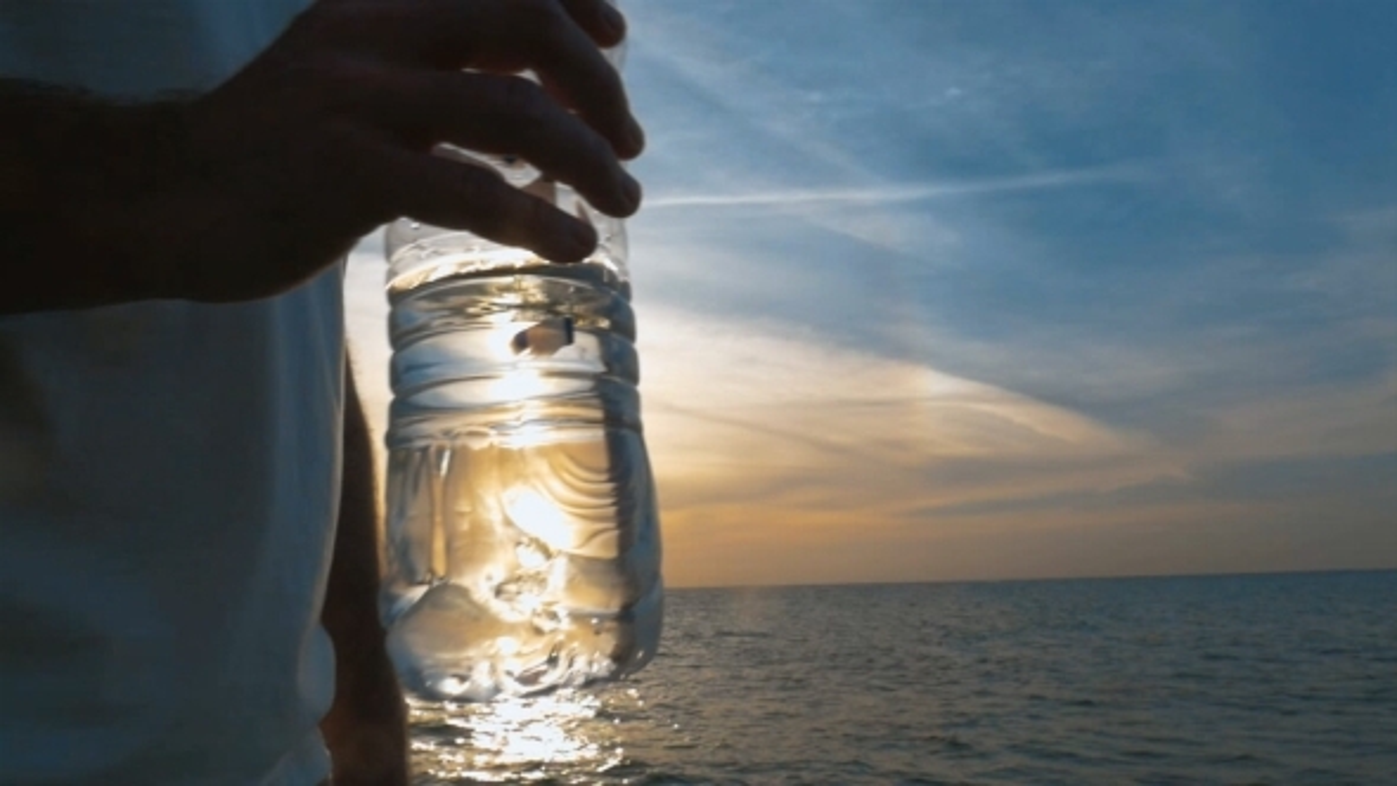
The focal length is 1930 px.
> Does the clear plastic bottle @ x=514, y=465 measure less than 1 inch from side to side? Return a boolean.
False
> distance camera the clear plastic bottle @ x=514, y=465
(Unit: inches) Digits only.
25.0
